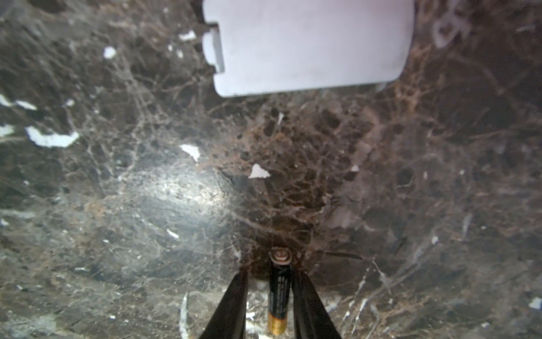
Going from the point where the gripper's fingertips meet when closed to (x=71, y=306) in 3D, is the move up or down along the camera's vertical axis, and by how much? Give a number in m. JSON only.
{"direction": "down", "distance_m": 0.021}

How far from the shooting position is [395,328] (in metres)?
0.10

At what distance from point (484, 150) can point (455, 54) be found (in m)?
0.04

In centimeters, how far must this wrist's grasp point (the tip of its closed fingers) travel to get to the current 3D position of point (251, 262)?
1.3

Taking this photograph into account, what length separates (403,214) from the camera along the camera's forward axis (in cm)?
8.1

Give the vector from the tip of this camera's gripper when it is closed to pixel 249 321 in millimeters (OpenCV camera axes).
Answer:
(-10, 26, 12)

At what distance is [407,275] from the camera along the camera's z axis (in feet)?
0.30

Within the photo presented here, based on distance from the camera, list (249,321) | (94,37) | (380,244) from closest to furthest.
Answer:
(94,37) < (380,244) < (249,321)

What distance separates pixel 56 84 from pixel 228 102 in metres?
0.07

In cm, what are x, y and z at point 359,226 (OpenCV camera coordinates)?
(4.0, 2.1, 8.4)

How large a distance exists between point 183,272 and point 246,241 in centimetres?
3.8

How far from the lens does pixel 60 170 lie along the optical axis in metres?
0.08

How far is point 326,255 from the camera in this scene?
0.09 m

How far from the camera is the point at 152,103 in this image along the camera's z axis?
0.07 metres

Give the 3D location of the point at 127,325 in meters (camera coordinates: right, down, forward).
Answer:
(-0.085, 0.083, 0.113)

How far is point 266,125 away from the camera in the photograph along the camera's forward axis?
0.236 feet

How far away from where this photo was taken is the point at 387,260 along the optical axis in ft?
0.29

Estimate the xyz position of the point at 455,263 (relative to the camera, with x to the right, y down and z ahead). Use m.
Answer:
(0.087, 0.038, 0.088)

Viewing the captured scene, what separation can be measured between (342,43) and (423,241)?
0.278ft

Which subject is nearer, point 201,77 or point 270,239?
point 201,77

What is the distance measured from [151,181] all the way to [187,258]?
0.04m

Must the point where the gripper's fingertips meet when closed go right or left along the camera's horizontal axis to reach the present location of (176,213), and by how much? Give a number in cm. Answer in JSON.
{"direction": "left", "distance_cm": 4.1}

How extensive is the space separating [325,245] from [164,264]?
8.0cm

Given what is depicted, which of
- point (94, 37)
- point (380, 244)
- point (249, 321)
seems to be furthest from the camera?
point (249, 321)

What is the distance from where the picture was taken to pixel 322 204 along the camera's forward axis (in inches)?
3.20

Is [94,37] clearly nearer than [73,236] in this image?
Yes

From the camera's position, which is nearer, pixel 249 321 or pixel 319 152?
pixel 319 152
